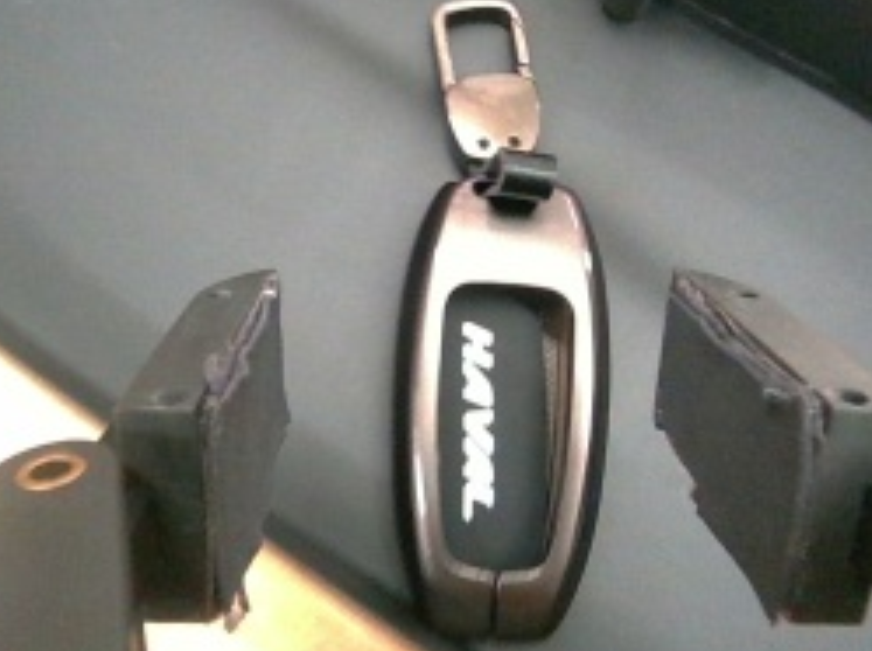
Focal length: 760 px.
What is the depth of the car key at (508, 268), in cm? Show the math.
Physical size ≈ 13.1 cm
Opposite edges: (488, 634), (522, 29)
Size in pixels = √((522 − 488)² + (634 − 29)²) = 606 px
Distance from the camera = focal length × physical size ÷ size in pixels = 760 × 13.1 ÷ 606 = 16.4 cm
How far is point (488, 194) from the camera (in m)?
0.162
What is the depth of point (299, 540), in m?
0.152
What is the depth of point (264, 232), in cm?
17.0
